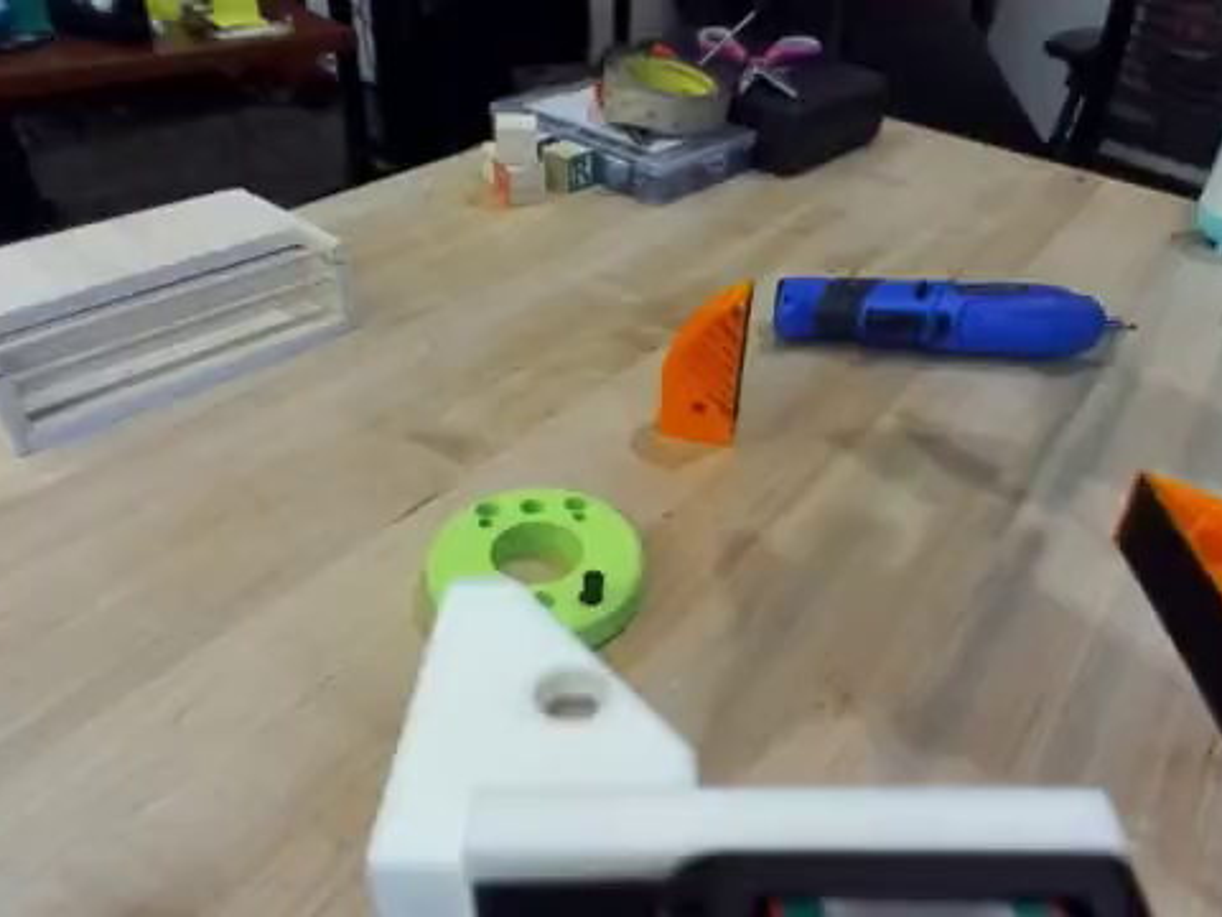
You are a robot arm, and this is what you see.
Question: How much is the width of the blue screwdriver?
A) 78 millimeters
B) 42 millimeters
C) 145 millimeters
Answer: B)

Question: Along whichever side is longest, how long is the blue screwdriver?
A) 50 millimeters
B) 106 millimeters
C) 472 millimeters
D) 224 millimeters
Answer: D)

